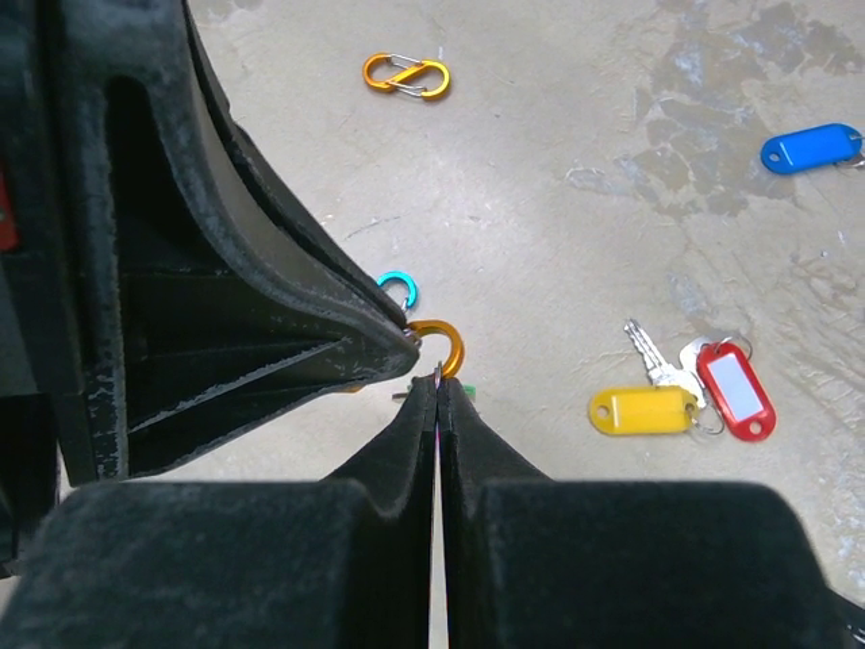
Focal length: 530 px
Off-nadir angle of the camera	15 deg
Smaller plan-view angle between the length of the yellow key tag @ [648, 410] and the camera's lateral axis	1 deg
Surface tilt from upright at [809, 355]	90 deg
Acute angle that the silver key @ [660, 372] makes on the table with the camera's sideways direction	47 deg
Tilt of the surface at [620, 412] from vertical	80 deg
